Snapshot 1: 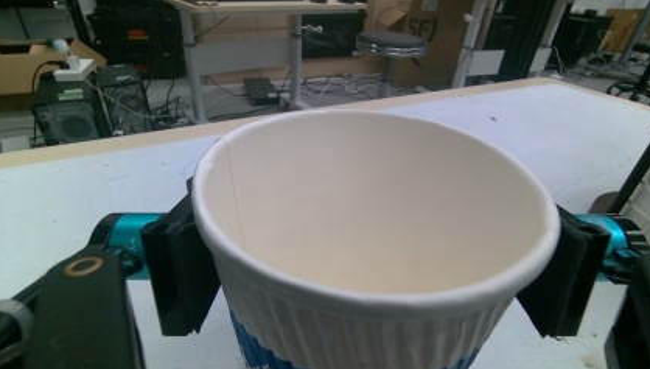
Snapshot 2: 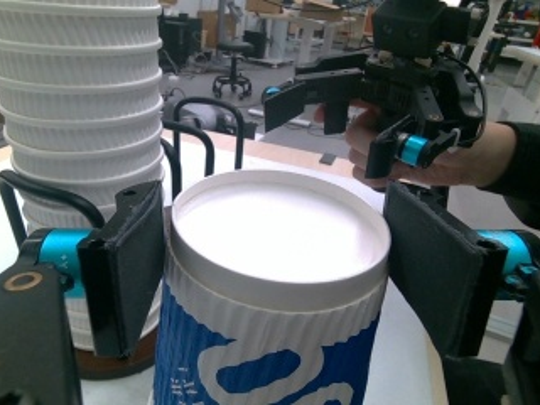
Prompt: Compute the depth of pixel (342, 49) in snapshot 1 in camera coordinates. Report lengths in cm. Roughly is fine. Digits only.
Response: 274

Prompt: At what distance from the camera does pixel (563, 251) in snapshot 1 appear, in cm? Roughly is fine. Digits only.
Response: 7

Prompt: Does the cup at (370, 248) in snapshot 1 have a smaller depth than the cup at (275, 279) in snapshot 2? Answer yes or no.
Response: No

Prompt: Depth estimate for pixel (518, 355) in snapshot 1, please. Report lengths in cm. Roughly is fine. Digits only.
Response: 15

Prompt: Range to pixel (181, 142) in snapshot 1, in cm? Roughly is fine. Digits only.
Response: 31

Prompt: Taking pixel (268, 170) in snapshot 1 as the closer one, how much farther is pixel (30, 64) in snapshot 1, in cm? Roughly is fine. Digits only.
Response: 171

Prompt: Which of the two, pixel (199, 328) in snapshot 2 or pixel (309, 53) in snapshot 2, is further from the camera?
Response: pixel (309, 53) in snapshot 2

